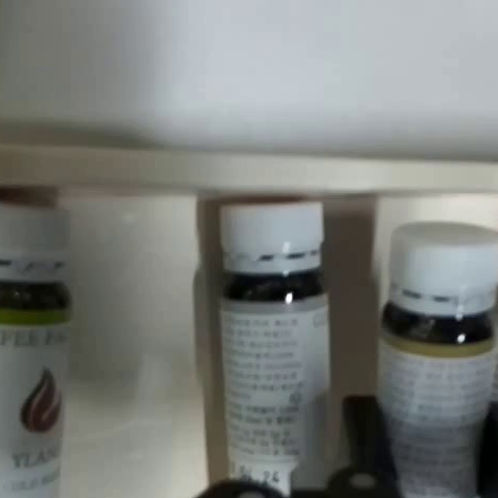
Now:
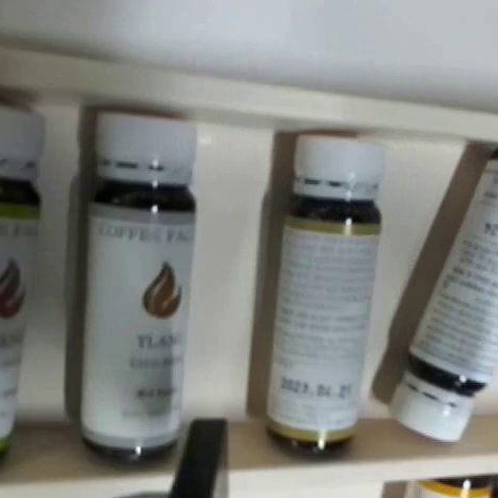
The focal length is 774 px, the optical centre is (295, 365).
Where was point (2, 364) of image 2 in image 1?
[40, 482]
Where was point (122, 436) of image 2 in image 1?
out of view
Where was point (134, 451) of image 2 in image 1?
out of view
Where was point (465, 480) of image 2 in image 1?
out of view
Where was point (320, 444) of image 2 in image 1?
out of view
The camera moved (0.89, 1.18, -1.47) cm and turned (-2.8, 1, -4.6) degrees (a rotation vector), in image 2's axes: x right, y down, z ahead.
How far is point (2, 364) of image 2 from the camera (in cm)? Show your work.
In image 1: (40, 482)
Lens distortion: small
With the camera's turn undone = (40, 482) rotated by (2.8, -1, 4.6) degrees = (19, 423)
Parallax in y = 423 - 364 = 59 px
Pixels from centre = 423 - 365 = 58 px
Depth = (focal length * move down - pixels from centre * move ahead) / parallax = (774 * 1.18 - 58 * (-1.47)) / 59 = (913.32 - (-85.26)) / 59 = 998.58 / 59 = 16.9 cm
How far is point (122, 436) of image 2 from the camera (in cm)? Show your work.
In image 1: out of view, so can't triangulate
Estimated depth ≈ 18.4 cm
